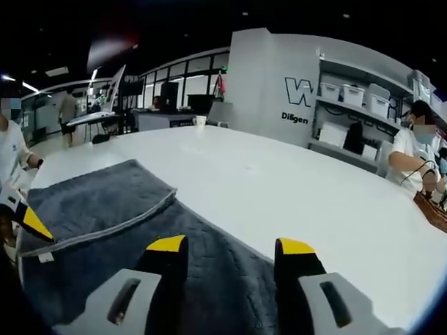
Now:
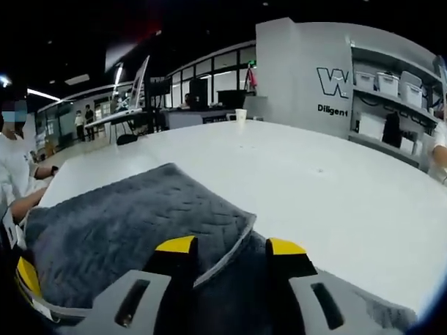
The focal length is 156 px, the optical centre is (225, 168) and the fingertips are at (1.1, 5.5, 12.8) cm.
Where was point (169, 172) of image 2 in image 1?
[132, 167]
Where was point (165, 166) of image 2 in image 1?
[129, 161]
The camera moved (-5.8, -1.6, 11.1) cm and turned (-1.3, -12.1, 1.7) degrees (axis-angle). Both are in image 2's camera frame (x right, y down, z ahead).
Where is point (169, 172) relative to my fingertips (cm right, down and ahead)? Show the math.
Same point in image 1: (132, 167)
Lens distortion: too large to triangulate
Depth by eye ≈ 27.5 cm
Right of the camera ≈ -10.3 cm
Down from the camera ≈ 0.8 cm
From the fingertips = (right, down, depth) - fingertips = (-10.3, 0.8, 27.5) - (1.1, 5.5, 12.8) = (-11.4, -4.7, 14.7) cm
Between the fingers? no
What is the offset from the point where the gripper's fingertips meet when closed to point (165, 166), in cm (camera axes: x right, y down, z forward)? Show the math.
Same point in image 1: (129, 161)
Lens distortion: too large to triangulate
Depth by eye ≈ 29.5 cm
Right of the camera ≈ -11.8 cm
Down from the camera ≈ -0.5 cm
From the fingertips = (right, down, depth) - fingertips = (-11.8, -0.5, 29.5) - (1.1, 5.5, 12.8) = (-12.9, -6.0, 16.7) cm
Between the fingers? no
